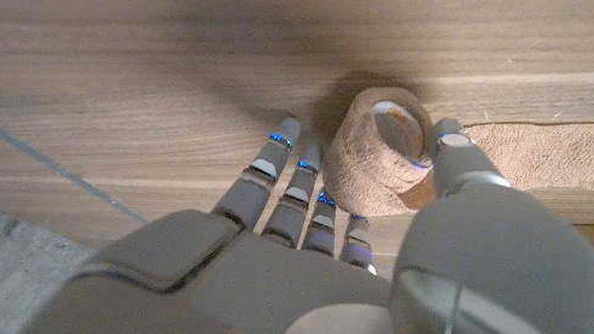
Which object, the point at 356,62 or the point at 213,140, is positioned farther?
the point at 213,140

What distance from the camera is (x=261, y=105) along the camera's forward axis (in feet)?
0.60

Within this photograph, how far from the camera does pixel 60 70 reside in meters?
0.20

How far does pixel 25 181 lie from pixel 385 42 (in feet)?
1.32

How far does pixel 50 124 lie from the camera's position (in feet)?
0.81

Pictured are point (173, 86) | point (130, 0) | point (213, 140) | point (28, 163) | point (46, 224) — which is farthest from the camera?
point (46, 224)

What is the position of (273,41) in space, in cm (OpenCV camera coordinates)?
(-1.1, -5.8, 14.4)

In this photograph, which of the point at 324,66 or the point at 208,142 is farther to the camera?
the point at 208,142

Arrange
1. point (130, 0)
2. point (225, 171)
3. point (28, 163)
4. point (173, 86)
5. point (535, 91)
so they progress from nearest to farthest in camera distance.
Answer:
1. point (535, 91)
2. point (130, 0)
3. point (173, 86)
4. point (225, 171)
5. point (28, 163)

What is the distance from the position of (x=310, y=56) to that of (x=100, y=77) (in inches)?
5.46

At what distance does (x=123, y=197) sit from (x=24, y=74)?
0.510 ft

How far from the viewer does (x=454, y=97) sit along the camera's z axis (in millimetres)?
141

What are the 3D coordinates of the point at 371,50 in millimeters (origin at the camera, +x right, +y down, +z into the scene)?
(38, -53, 133)

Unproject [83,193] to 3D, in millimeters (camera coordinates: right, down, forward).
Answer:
(-238, 30, 343)

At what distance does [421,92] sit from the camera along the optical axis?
5.64 inches

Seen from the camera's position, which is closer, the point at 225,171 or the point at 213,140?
the point at 213,140

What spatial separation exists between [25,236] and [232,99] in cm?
51.3

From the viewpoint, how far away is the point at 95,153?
26.9cm

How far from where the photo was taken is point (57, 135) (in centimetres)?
25.7

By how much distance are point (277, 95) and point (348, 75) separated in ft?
0.16

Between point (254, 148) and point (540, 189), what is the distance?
232 mm

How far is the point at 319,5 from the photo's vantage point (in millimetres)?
124

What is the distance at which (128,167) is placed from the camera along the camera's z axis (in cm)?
27.8
